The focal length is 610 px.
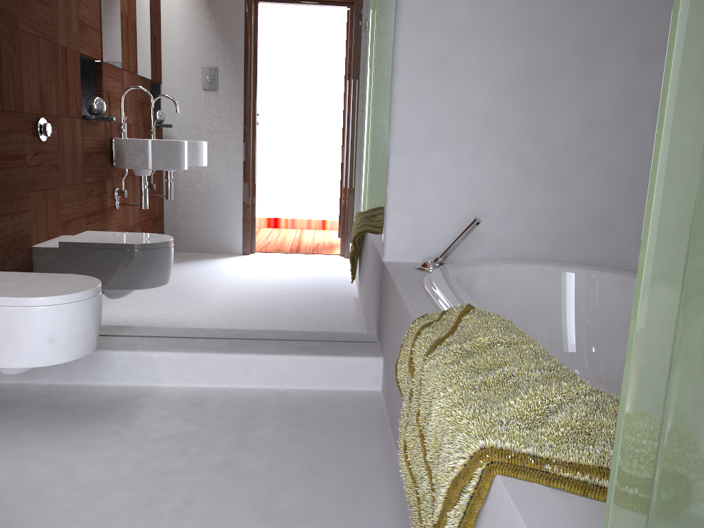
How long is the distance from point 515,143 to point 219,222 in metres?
1.14

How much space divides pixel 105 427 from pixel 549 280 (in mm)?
1580

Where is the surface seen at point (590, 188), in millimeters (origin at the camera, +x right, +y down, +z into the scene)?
(910, -288, 2330)

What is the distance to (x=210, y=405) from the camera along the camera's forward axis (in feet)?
6.75

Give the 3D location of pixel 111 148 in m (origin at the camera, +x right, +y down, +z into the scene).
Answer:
(-0.86, -0.42, 2.19)

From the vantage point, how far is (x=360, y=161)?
2246 millimetres

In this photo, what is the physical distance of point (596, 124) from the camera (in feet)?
7.50

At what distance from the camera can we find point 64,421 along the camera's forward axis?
1.90 m

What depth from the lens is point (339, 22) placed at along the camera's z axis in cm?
215

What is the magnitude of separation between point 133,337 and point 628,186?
6.48ft

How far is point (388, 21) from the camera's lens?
7.07 feet

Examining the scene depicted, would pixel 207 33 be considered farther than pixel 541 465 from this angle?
Yes

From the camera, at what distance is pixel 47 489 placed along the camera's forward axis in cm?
154

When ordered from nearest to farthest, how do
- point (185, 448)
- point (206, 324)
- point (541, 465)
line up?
point (541, 465) → point (185, 448) → point (206, 324)

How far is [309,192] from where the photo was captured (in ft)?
7.41

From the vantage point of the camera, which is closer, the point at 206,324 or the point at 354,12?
the point at 354,12

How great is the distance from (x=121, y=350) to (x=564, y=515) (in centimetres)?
180

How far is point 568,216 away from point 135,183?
5.34ft

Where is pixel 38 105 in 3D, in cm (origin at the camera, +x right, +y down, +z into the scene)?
(-111, -56, 215)

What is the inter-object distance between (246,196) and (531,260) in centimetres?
112

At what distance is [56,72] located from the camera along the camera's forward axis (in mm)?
2134

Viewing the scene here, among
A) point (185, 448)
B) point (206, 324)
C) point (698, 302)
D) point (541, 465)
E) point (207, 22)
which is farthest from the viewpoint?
point (206, 324)

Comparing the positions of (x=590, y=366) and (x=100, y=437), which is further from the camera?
(x=590, y=366)
